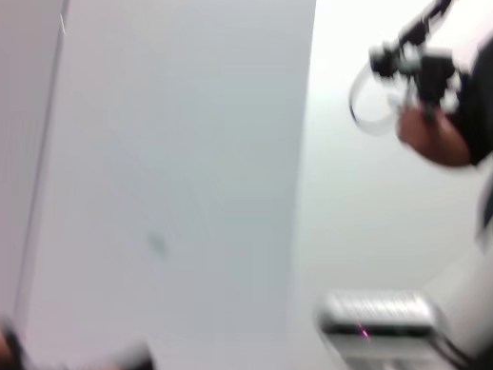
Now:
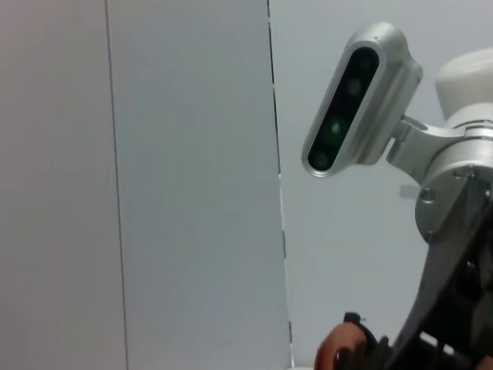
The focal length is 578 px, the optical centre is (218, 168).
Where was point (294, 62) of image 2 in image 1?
[77, 88]
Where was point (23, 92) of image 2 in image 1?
out of view
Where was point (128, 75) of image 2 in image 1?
out of view
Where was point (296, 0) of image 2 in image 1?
[93, 31]
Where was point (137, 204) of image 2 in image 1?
out of view
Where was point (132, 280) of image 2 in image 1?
out of view
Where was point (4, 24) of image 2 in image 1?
out of view
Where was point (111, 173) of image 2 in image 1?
out of view
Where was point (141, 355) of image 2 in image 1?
out of view
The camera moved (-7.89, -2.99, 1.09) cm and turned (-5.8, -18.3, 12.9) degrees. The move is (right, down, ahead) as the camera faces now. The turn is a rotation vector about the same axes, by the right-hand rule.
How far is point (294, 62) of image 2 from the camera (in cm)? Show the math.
Match in image 1: (77, 88)
Lens distortion: small
Corrected for the turn = (77, 88) rotated by (5.8, 18.3, -12.9) degrees = (242, 43)
Disparity in x = 242 - 294 = -52 px
Pixels from centre = 242 - 218 = 24 px
Depth = (focal length * move right - pixels from centre * move ahead) / disparity = (578 * (-7.89) - 24 * 1.09) / (-52) = (-4560.42 - 26.16) / (-52) = -4586.58 / (-52) = 88.2 cm
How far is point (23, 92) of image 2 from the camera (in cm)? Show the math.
Match in image 1: out of view, so can't triangulate
Depth ≈ 51.5 cm
